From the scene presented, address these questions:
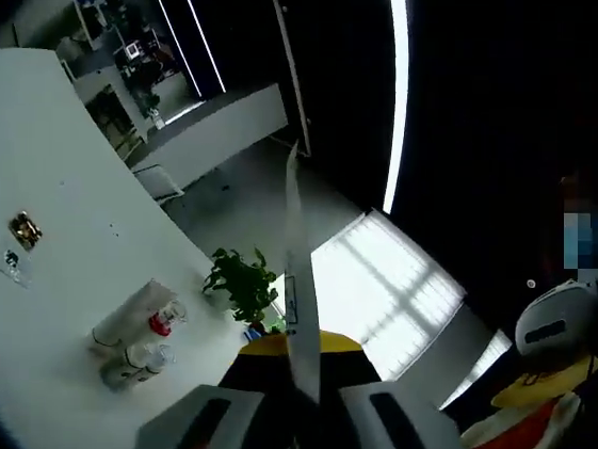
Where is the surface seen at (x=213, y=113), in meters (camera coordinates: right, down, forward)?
(-1.059, -1.404, 2.445)

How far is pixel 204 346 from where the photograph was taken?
0.585m

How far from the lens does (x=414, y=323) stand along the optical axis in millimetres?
2116

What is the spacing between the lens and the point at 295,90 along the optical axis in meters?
2.646

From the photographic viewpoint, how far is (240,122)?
2757 millimetres

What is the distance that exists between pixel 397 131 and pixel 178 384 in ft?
6.748

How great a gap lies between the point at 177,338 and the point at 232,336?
481 millimetres

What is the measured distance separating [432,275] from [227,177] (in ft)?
11.170

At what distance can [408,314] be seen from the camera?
7.190ft

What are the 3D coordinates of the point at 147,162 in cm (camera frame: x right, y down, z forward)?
(-184.8, -77.2, 223.4)

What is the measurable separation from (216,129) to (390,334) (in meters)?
3.238

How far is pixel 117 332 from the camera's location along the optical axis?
20.4 cm

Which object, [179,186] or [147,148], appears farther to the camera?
[179,186]

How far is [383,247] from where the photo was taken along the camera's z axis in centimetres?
271.4

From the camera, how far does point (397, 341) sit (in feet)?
6.698

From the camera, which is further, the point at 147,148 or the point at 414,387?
the point at 147,148

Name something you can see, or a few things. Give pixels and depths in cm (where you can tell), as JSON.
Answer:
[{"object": "bottles", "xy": [142, 357], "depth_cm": 19.5}, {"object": "white table", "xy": [6, 154]}]

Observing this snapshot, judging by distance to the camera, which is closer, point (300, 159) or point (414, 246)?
point (414, 246)
